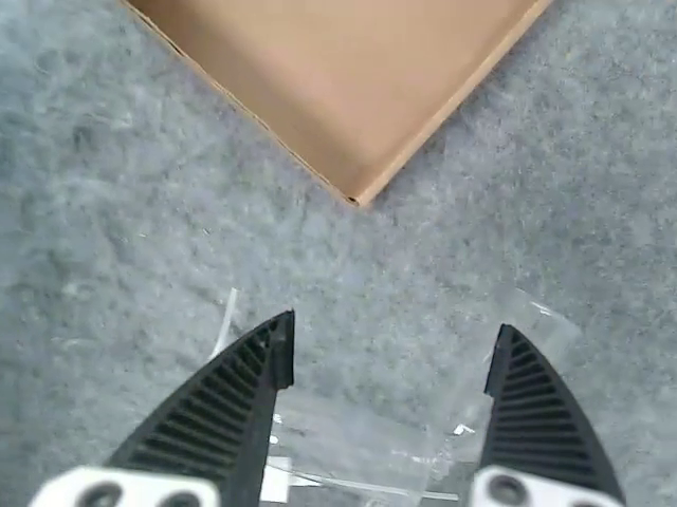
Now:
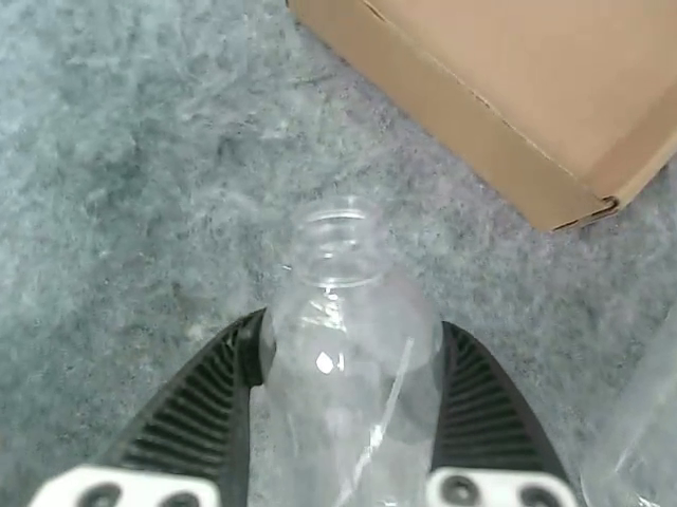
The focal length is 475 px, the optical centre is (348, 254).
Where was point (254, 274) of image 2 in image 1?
[115, 242]
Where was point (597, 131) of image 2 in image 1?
[388, 123]
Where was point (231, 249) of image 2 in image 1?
[93, 223]
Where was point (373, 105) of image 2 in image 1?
[207, 98]
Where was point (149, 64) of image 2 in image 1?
[4, 58]
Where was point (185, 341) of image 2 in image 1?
[64, 296]
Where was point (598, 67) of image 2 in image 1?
[391, 68]
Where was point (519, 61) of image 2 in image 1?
[328, 62]
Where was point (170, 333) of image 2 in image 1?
[51, 290]
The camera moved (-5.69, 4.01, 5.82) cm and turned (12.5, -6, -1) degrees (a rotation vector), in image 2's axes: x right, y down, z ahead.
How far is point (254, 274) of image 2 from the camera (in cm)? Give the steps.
Same point in image 1: (115, 242)
Lens distortion: small
With the camera's turn undone = (115, 242) rotated by (-12.5, 6, 1) degrees = (170, 341)
Parallax in x = 170 − 254 = -84 px
Pixels from centre = 170 − 348 = -178 px
Depth = (focal length × move right − pixels from centre × move ahead) / parallax = (475 × (-5.69) − (-178) × 5.82) / (-84) = (-2702.75 − (-1035.96)) / (-84) = -1666.79 / (-84) = 19.8 cm
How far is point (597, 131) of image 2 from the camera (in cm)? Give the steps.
Same point in image 1: (388, 123)
Lens distortion: small
With the camera's turn undone = (388, 123) rotated by (-12.5, 6, 1) degrees = (438, 230)
Parallax in x = 438 − 597 = -159 px
Pixels from centre = 438 − 348 = 90 px
Depth = (focal length × move right − pixels from centre × move ahead) / parallax = (475 × (-5.69) − 90 × 5.82) / (-159) = (-2702.75 − 523.8) / (-159) = -3226.55 / (-159) = 20.3 cm
